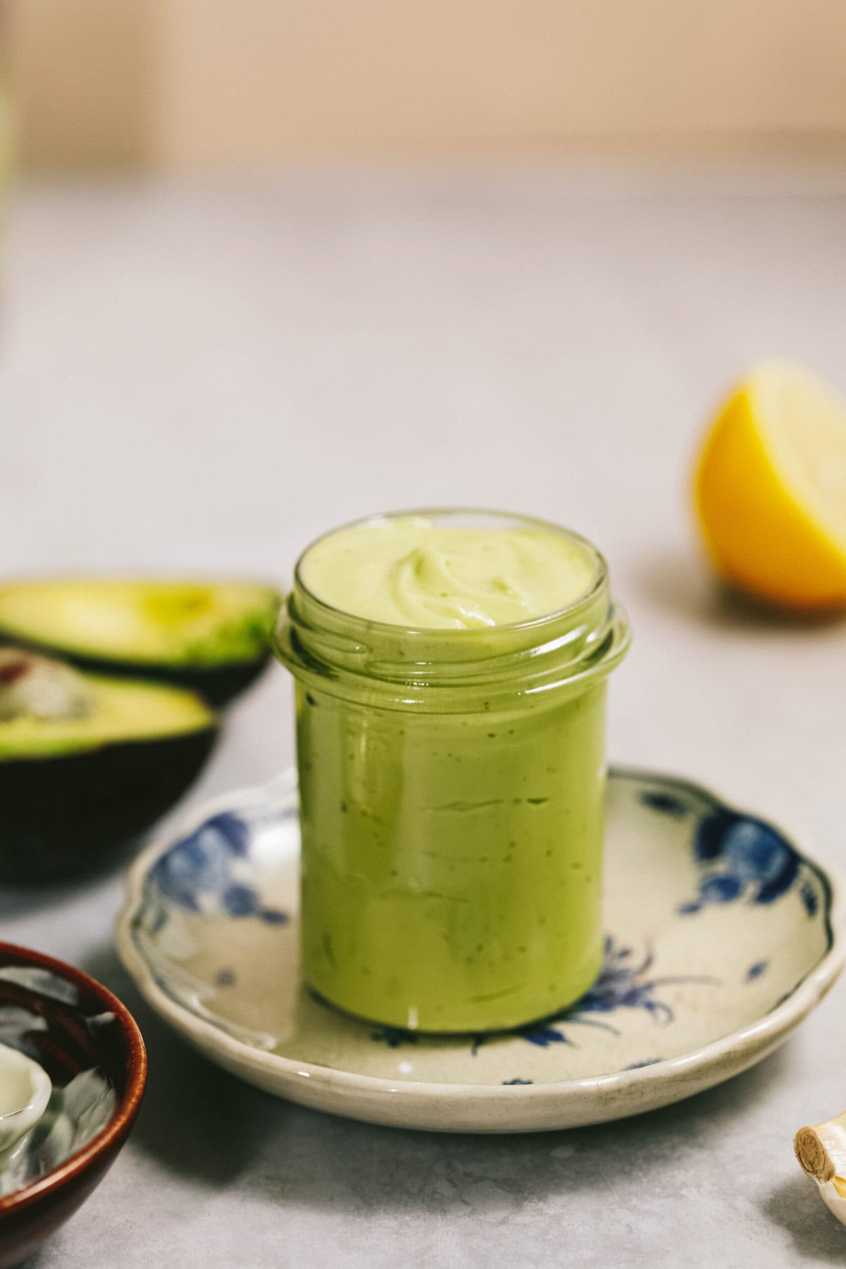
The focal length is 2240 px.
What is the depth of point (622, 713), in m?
0.643
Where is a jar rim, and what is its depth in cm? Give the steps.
Position in the image: (460, 631)
Opposite edges: (295, 577), (606, 570)
Span in pixels = sqrt((606 - 295)^2 + (577 - 570)^2) = 311 px
Physical span: about 6.2 cm
Distance from the camera = focal length * physical span / span in pixels = 2240 * 6.2 / 311 = 44.7 cm
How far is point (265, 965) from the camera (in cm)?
48.6
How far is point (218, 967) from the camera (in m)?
0.483
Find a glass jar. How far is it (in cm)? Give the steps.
Position in the image: (450, 804)
Opposite edges: (443, 1028), (462, 514)
Span in pixels = sqrt((462 - 443)^2 + (1028 - 514)^2) = 514 px
Physical span: about 10.3 cm
Distance from the camera = focal length * physical span / span in pixels = 2240 * 10.3 / 514 = 44.9 cm
